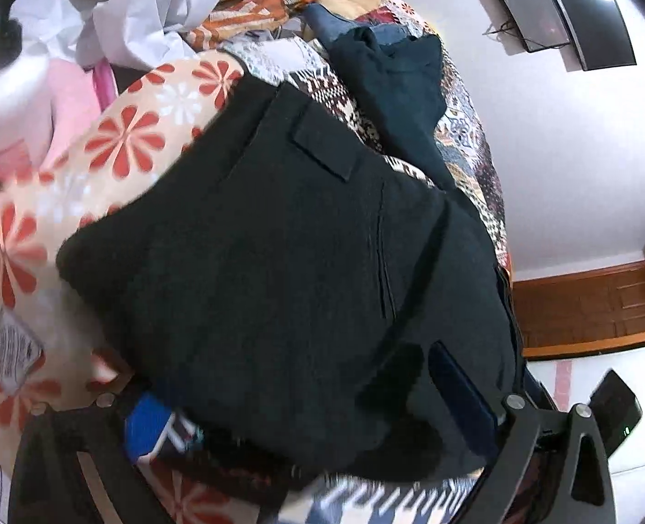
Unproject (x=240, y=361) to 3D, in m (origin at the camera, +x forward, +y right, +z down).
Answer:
(0.089, -0.028, 0.034)

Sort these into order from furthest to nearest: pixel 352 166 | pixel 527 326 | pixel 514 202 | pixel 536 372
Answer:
pixel 527 326 > pixel 514 202 > pixel 536 372 > pixel 352 166

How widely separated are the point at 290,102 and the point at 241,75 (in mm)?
43

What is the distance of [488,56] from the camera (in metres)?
0.968

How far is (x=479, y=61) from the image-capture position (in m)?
1.015

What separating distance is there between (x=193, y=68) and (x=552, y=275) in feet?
9.281

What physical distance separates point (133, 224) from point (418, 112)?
432 millimetres

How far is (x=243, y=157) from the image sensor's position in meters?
0.129

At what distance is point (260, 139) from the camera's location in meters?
0.137

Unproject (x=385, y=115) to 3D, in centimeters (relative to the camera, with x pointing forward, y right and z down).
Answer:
(29.9, 7.6, -17.4)

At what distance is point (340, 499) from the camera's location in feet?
0.272

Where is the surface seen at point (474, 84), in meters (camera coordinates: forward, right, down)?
(1.139, 0.836, -0.958)

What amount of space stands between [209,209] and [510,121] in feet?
5.803

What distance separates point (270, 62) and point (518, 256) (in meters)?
2.564

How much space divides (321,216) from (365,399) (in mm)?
89

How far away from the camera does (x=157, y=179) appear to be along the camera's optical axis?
0.115 metres

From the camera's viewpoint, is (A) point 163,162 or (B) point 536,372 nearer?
(A) point 163,162

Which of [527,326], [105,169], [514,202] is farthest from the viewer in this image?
[527,326]

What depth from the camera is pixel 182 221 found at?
0.335 ft

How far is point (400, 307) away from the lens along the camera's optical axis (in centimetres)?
14.3

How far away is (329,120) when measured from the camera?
168 mm

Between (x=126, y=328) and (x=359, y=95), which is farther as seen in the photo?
(x=359, y=95)

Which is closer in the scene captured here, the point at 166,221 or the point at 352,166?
the point at 166,221
